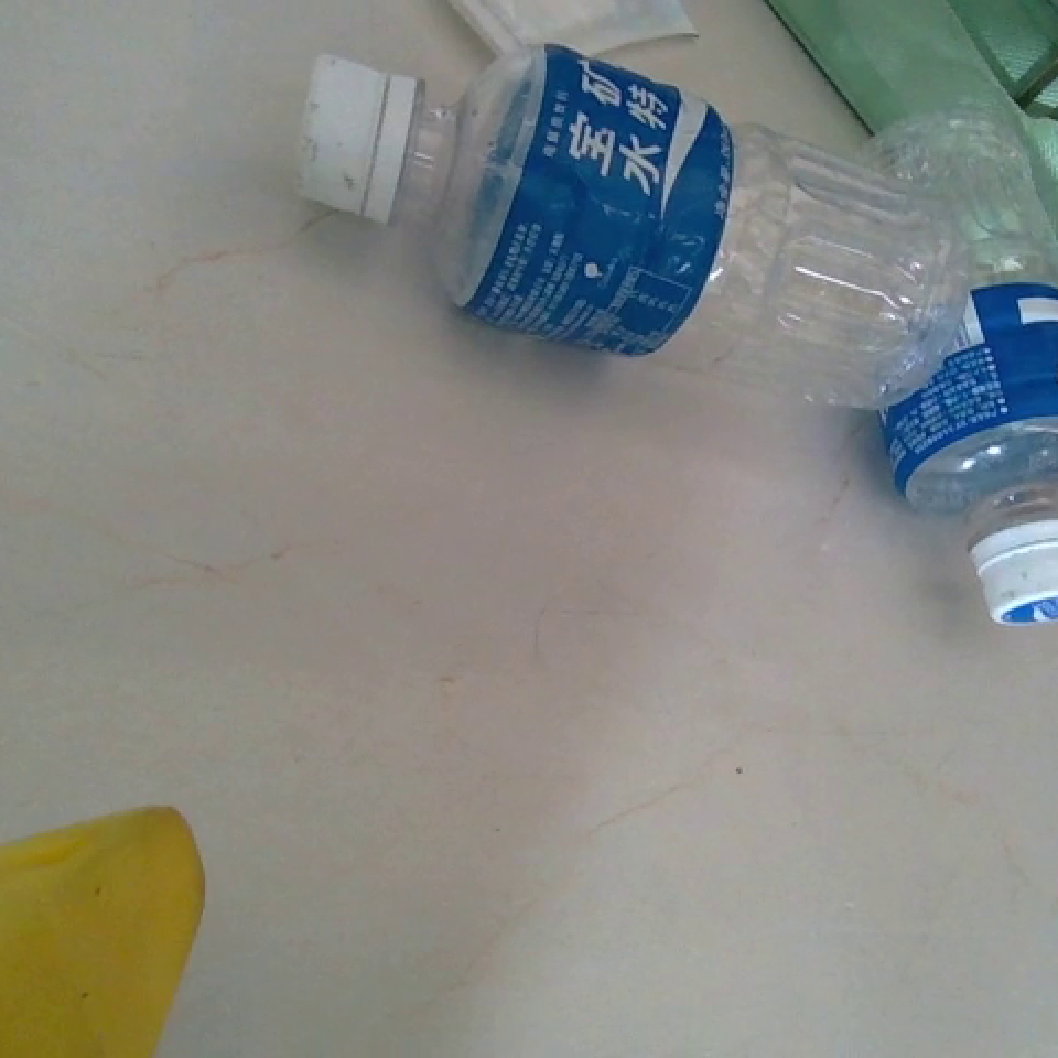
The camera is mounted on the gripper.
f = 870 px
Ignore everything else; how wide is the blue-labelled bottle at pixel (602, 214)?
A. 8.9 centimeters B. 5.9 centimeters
B.

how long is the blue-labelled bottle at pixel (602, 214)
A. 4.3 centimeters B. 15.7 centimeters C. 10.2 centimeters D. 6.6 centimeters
B.

